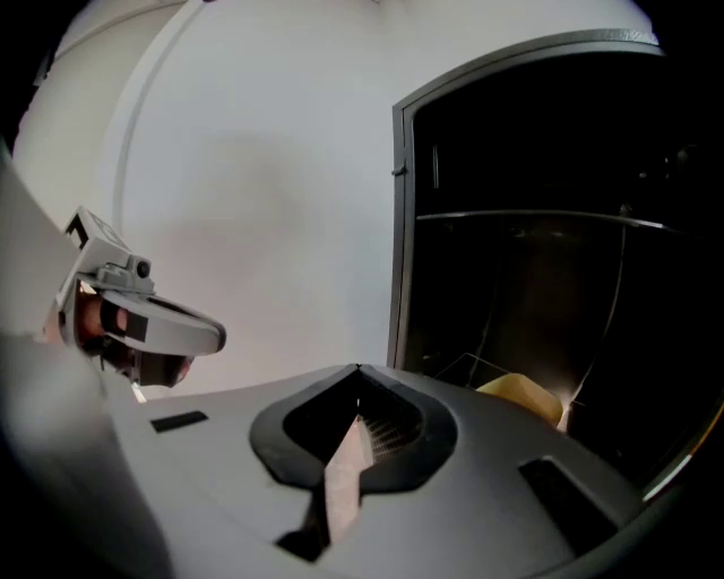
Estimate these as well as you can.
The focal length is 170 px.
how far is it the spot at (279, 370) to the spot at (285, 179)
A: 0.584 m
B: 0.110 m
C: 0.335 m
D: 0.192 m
A

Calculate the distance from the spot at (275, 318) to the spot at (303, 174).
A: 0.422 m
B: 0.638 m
A

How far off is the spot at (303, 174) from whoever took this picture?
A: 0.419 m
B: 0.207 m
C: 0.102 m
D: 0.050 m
A

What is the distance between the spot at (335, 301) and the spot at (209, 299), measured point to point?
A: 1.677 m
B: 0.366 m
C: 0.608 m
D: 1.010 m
B

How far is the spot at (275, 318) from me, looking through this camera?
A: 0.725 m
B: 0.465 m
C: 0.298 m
B

